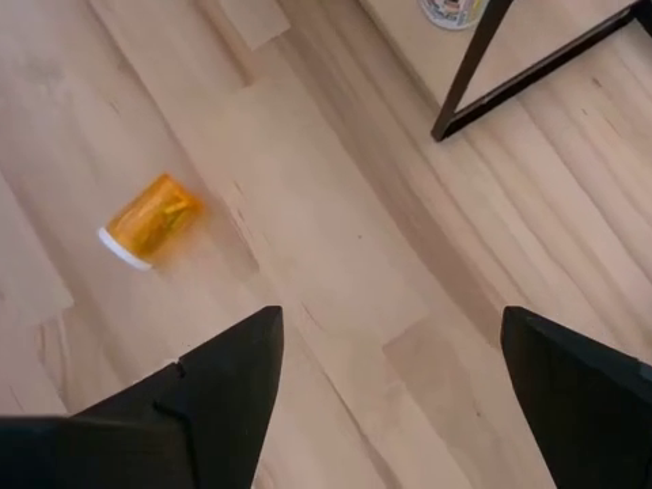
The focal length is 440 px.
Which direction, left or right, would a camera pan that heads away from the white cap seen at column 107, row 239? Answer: Right.
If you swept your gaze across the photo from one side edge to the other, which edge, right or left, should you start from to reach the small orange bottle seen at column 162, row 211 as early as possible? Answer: Left.
